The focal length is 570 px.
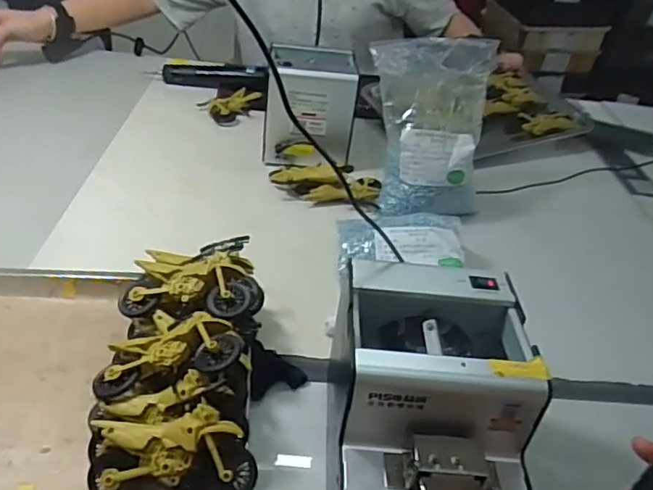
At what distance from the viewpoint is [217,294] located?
490mm

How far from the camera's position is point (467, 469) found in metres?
0.35

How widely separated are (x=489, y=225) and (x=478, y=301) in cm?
43.3

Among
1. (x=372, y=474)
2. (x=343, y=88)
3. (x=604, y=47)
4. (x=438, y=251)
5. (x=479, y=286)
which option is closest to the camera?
(x=372, y=474)

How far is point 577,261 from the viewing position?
736mm

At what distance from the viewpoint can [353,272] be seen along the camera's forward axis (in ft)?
1.40

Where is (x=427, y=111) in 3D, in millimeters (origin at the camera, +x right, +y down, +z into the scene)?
(129, -171, 739)

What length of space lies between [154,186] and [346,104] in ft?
0.92

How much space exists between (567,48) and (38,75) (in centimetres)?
205.1

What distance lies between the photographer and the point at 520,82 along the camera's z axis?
1080 millimetres

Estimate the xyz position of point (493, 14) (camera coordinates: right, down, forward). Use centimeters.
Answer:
(73.8, -102.4, 255.8)

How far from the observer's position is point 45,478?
0.41 m

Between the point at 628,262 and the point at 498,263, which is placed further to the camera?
the point at 498,263

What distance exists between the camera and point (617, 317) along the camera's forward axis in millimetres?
684

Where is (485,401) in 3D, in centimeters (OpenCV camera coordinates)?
(10.1, 9.9, 36.5)

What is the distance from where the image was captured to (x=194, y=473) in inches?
16.39

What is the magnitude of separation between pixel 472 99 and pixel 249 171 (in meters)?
0.32

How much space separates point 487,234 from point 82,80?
81.0cm

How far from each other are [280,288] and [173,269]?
14.6 centimetres

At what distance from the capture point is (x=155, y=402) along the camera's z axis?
0.43 meters

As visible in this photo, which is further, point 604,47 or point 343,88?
point 604,47

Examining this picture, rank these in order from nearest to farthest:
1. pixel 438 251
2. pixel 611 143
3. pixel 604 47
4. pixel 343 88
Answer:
pixel 438 251 → pixel 343 88 → pixel 611 143 → pixel 604 47

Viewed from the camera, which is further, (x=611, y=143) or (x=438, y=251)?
(x=611, y=143)
